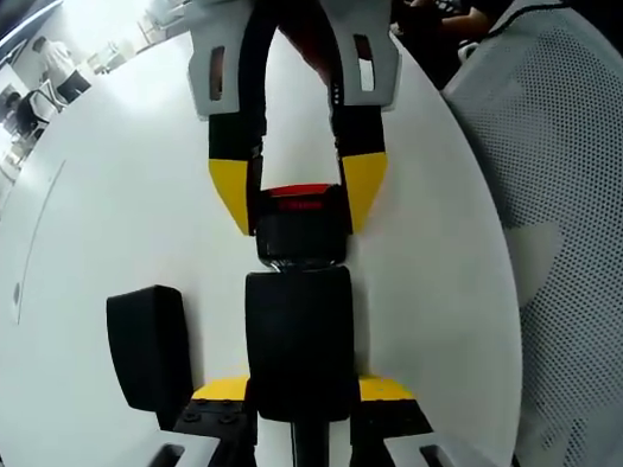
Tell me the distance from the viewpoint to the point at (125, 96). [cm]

roughly 30.3 centimeters

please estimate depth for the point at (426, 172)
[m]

roughly 0.163 meters

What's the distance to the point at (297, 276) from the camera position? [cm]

roughly 10.9 centimeters

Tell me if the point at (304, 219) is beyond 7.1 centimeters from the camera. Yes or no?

yes

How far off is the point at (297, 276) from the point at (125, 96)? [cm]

roughly 45.8 centimeters

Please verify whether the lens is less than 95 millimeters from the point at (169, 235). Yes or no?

no

